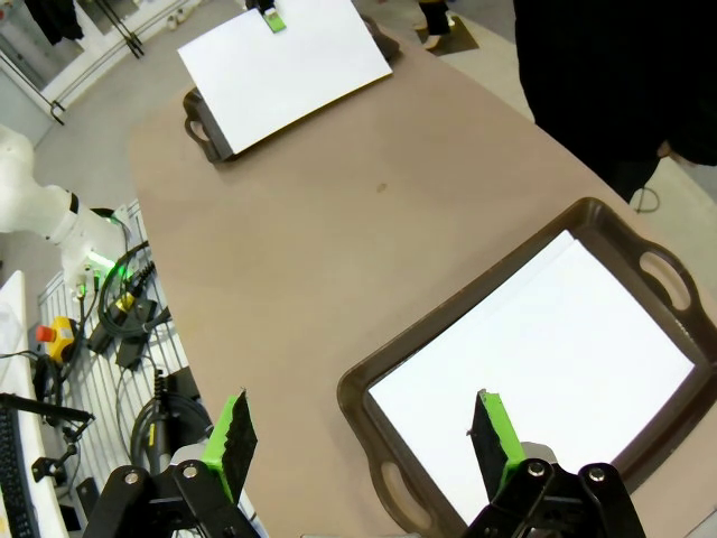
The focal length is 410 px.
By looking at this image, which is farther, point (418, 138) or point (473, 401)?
point (418, 138)

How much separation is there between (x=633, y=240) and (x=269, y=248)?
464 millimetres

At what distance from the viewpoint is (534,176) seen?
1.522ft

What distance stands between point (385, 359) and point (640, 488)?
31.1cm

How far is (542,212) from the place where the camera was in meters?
0.444

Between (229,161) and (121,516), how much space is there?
0.662 m

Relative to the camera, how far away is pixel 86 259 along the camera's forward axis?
746mm

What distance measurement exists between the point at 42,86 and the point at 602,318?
4254 millimetres

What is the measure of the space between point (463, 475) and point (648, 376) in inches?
8.53

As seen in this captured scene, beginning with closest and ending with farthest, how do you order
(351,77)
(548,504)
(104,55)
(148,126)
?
(548,504), (351,77), (148,126), (104,55)

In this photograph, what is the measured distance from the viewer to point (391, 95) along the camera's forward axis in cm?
59.7

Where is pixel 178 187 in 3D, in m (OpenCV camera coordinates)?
(-0.309, -0.171, 0.682)

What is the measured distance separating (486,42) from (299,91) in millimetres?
1733

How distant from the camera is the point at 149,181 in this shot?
28.37 inches

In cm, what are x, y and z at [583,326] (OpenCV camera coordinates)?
(24.2, 4.6, 37.5)

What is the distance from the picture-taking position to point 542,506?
0.081 m

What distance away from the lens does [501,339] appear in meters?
0.401

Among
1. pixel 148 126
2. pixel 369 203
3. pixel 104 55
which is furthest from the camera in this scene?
pixel 104 55

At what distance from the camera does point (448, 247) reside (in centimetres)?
46.9

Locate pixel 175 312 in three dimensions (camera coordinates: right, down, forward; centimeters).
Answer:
(-26.2, 4.5, 57.5)

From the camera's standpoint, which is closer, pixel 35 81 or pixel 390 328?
pixel 390 328

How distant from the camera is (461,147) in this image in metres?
0.516

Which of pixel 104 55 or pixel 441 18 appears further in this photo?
pixel 104 55
